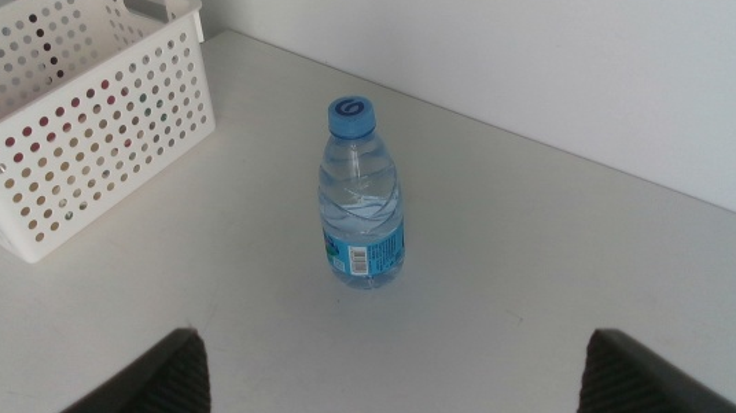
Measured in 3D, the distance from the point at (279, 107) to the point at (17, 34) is 273 millimetres.
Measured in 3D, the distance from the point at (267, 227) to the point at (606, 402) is 494 millimetres.
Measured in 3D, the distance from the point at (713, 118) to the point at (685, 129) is 25 millimetres.
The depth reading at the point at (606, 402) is 107 millimetres.
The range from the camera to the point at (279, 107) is 722 millimetres.
